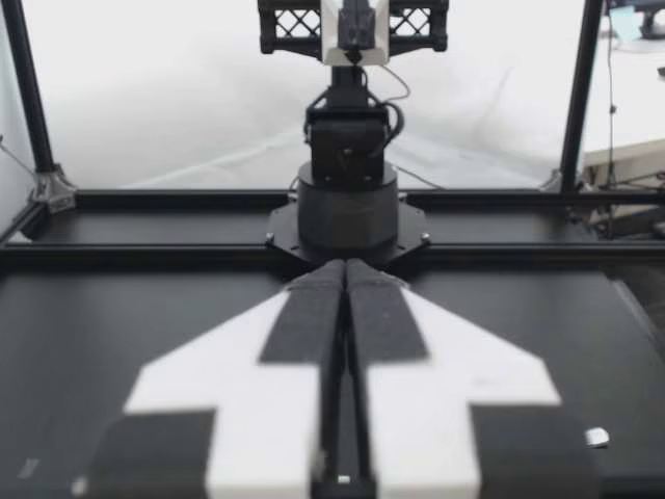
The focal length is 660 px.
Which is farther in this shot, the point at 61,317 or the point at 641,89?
the point at 641,89

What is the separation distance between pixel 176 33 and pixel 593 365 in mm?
714

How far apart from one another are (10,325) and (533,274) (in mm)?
561

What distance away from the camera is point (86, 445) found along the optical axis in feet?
1.731

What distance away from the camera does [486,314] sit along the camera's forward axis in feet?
2.256

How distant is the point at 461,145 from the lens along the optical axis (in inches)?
41.23

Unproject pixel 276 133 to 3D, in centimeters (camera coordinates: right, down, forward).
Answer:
(-12.4, -18.3, 108.1)

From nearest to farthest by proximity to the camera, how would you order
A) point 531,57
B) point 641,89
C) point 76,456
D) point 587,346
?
point 76,456 < point 587,346 < point 531,57 < point 641,89

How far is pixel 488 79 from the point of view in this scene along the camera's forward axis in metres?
0.987

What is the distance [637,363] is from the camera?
24.26 inches

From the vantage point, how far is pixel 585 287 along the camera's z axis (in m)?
0.734

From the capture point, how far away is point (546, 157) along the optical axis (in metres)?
0.992

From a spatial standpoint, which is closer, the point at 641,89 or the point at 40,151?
the point at 40,151

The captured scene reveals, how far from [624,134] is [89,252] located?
0.868m

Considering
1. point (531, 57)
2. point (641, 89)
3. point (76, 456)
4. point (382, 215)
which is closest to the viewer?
point (76, 456)

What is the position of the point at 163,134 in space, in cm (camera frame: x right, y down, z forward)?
(-28.7, -16.9, 100.6)

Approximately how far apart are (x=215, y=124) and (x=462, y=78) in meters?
0.386

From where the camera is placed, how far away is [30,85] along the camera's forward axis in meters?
0.858

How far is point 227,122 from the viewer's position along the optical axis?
40.91 inches

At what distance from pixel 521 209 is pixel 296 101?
1.326 feet

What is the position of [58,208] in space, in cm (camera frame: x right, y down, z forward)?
(-40.3, -5.1, 90.7)

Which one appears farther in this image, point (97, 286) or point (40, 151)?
point (40, 151)

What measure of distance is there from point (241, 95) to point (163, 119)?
124 millimetres
